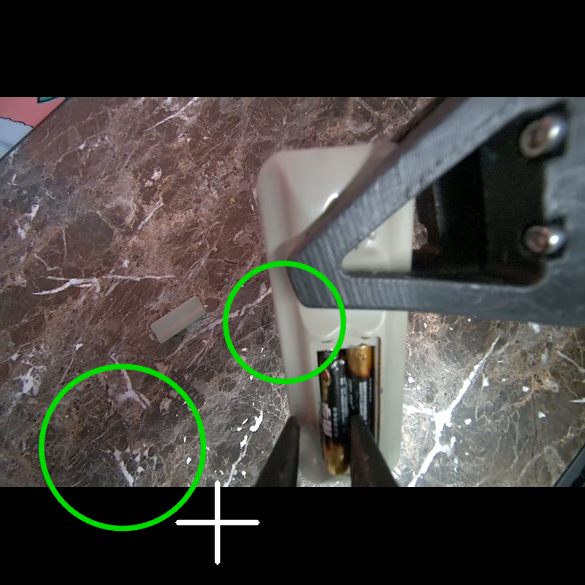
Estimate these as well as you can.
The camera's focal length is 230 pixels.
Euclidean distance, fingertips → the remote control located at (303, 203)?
8.1 cm
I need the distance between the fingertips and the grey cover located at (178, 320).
22.9 cm
